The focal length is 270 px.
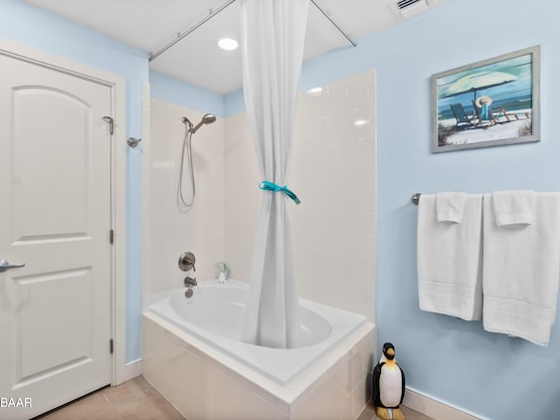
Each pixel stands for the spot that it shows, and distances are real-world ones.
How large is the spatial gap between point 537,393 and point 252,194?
84.7 inches

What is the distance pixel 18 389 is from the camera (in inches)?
57.3

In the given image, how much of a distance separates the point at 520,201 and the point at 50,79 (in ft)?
8.43

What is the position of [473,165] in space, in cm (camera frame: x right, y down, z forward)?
(102, -23, 150)

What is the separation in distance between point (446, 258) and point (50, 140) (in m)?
2.33

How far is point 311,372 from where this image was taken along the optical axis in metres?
1.27

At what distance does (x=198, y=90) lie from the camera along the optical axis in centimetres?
259

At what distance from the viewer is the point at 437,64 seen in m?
1.60

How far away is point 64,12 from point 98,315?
73.4 inches

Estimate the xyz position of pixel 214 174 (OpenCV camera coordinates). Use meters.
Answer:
(-0.66, -0.35, 2.74)

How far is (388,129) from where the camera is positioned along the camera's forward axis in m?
1.77

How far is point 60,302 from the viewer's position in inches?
63.1

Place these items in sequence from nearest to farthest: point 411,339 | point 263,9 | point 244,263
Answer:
point 263,9 < point 411,339 < point 244,263

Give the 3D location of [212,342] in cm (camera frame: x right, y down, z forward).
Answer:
(-36, 71, 145)

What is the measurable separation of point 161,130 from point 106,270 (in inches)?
47.5

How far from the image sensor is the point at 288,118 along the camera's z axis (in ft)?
4.67

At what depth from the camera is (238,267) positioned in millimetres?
2672

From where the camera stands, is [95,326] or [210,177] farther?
[210,177]

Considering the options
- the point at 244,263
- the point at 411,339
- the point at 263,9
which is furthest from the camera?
the point at 244,263

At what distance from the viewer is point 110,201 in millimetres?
1808

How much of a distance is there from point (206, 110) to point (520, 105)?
233 centimetres

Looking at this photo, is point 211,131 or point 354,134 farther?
point 211,131

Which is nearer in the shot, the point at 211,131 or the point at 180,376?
the point at 180,376
